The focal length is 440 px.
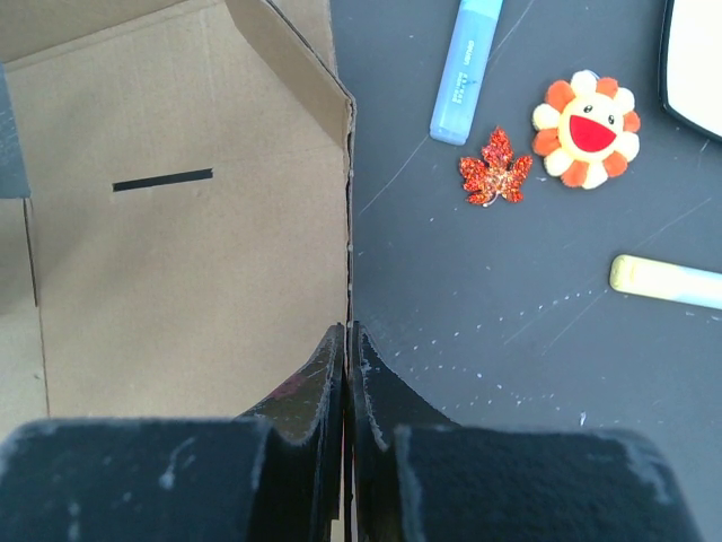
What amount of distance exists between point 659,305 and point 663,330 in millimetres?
18

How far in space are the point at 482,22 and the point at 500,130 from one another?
6.1cm

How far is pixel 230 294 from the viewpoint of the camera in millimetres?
222

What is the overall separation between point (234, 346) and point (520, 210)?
18.8 centimetres

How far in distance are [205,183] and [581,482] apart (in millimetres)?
221

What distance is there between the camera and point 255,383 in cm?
22.1

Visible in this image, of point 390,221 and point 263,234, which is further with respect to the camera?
point 390,221

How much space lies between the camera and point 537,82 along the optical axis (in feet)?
0.897

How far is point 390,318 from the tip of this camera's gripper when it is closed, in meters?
0.118

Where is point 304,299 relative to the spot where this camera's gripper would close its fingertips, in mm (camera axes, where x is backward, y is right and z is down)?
(-66, -24, -8)

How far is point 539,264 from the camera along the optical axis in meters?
0.280

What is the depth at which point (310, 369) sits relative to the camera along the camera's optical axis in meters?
0.104

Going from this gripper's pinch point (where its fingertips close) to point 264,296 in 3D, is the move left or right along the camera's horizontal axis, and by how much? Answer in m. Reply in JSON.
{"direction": "left", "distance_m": 0.044}

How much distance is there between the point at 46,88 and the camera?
0.725ft

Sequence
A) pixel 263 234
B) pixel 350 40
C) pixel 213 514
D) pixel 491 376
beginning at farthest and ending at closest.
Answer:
pixel 491 376 → pixel 350 40 → pixel 263 234 → pixel 213 514

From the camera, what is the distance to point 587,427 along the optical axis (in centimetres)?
29.3

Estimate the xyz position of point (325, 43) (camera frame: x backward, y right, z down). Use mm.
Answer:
(-242, -19, -127)

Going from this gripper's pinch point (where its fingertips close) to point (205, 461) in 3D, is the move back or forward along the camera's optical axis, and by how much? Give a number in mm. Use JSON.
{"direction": "back", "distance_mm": 118}

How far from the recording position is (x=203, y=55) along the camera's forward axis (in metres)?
0.215

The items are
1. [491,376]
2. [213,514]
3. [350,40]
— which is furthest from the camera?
[491,376]

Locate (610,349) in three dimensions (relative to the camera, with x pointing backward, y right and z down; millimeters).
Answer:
(-292, 167, 50)

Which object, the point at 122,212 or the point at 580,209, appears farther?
the point at 580,209

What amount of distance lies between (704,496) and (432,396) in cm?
22.0

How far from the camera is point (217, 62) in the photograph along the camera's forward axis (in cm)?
21.6

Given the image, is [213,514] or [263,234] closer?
[213,514]

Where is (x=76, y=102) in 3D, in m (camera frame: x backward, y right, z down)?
(-0.222, -0.145, -0.088)

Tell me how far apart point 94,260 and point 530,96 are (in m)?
0.269
